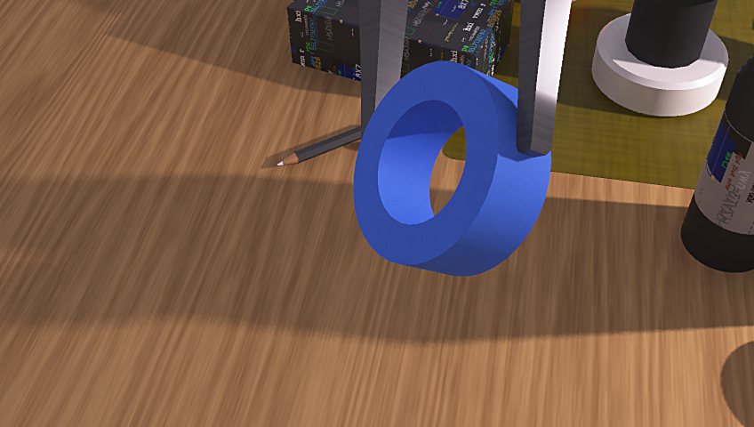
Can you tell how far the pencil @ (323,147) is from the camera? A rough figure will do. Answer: It's 27 in away.
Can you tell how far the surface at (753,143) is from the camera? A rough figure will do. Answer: It's 21 in away.
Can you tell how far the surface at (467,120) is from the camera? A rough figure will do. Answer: It's 8 in away.
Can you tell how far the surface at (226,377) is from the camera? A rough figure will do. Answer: It's 22 in away.
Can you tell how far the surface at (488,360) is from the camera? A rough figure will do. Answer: It's 22 in away.
